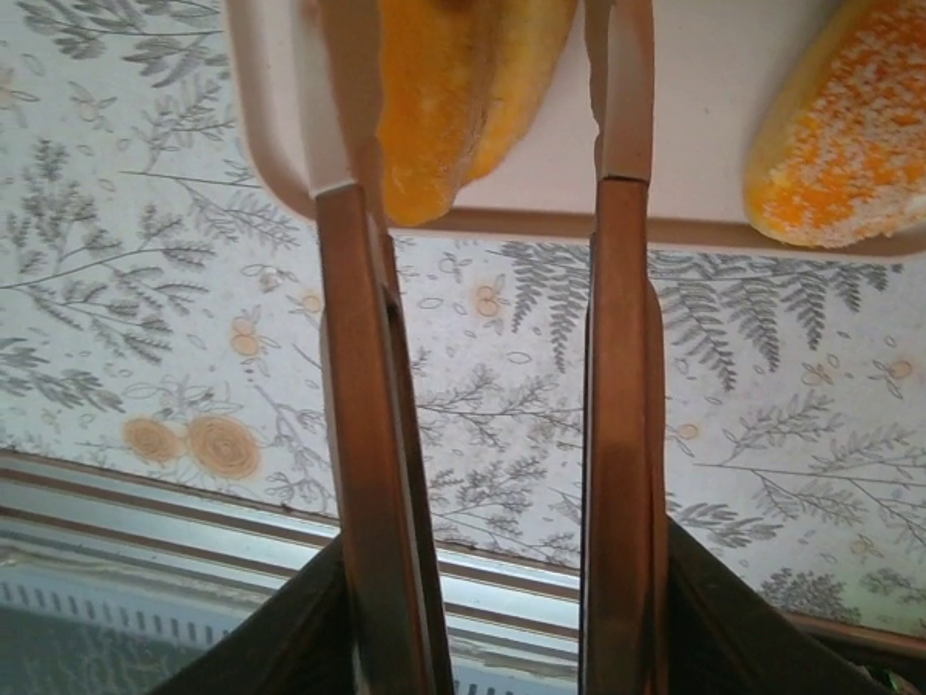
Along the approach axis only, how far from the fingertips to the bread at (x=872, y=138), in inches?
about 3.8 in
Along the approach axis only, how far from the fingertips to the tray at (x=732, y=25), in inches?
about 5.9 in
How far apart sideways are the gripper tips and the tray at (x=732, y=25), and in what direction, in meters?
right: 0.075 m
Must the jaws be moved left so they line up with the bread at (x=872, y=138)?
no
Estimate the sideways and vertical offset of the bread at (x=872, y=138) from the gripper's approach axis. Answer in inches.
right: 3.9 in, up: 1.9 in
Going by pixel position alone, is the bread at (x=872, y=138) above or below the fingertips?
above
